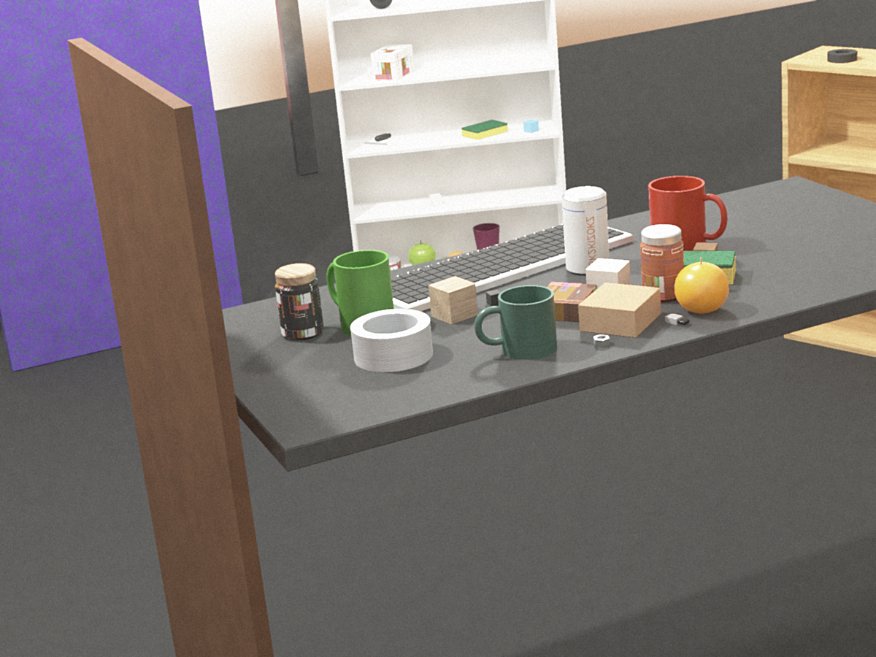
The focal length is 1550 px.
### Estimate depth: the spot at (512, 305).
approximately 2.02 m

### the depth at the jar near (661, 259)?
approximately 2.17 m

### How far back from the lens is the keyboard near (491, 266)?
approximately 2.36 m

